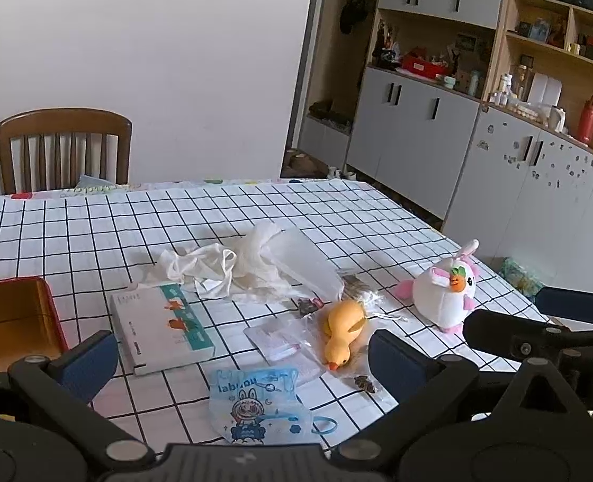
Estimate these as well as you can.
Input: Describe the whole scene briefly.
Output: A table with a white and black grid-patterned cover holds a mix of items, including a plush toy, an orange duck-like object, a clear and blue pouch, a white and teal book or box, and crumpled pale material. Behind it are a wooden chair, a plain wall, and pale cabinets with cluttered shelves. Black gripper parts with dark blue pads fill the lower edge of the view.
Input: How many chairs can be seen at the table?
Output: One chair can be seen at the table.
Input: I need to know: is the crumpled white cloth at pixel x=248, y=265 nearer the camera than the spot at pixel x=406, y=430 is?
Output: nope
Input: The blue cartoon pouch at pixel x=264, y=403 is how far from the camera, in cm? Reply in plain English.
Output: The camera is 35.3 centimeters from the blue cartoon pouch at pixel x=264, y=403.
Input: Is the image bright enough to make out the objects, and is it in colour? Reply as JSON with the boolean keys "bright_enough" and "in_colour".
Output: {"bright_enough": true, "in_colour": true}
Input: Which one is more distant from the lens: the wooden chair at pixel x=65, y=149 or the checked tablecloth at pixel x=89, y=236? Reply in plain English.
Output: My answer is the wooden chair.
